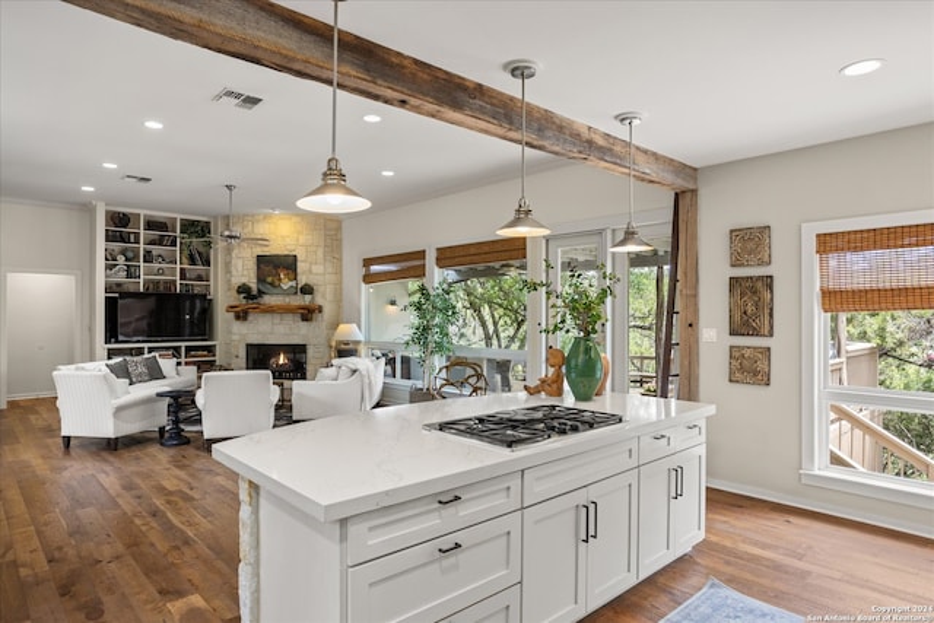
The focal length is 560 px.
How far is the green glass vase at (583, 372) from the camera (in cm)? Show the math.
Endpoints: (583, 336), (583, 401)
Real size ≈ 36.8 cm
Size in the image = 401 - 336 = 65 px
Depth = focal length · real size / size in the image = 560 · 36.8 / 65 = 317.0 cm
